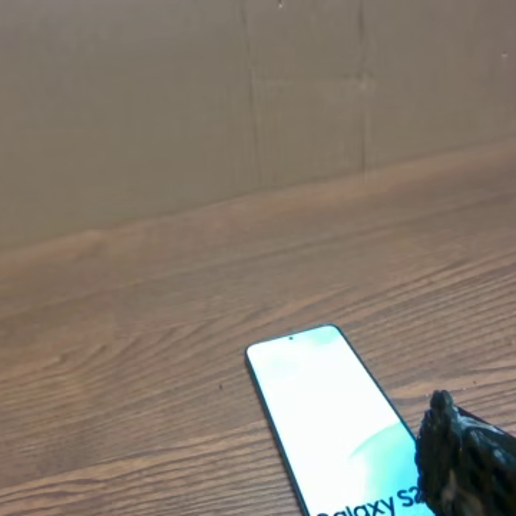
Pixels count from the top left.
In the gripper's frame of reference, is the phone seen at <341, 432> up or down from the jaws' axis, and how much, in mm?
Down: 143mm.
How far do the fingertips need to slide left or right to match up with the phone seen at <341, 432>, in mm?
Right: 82mm.
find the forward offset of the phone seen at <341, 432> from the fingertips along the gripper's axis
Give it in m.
0.133m.
